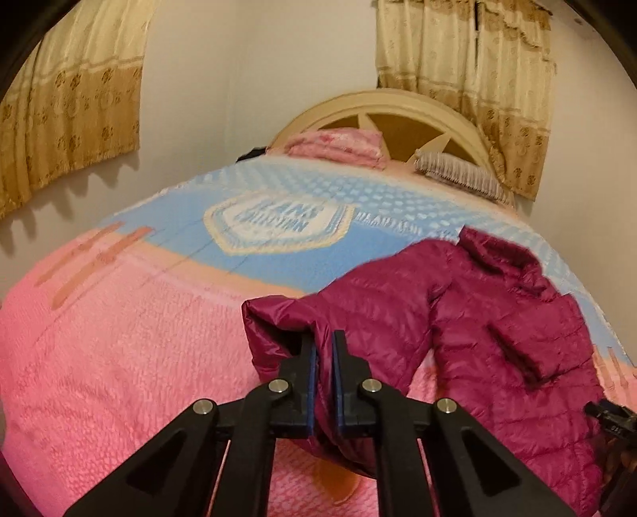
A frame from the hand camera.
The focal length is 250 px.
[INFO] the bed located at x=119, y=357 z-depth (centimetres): 18.3
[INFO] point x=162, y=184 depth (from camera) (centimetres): 134.3
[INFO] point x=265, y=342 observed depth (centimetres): 11.6
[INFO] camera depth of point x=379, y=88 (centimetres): 132.0
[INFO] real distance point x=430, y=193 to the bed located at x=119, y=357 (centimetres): 112.3
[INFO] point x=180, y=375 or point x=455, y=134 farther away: point x=455, y=134
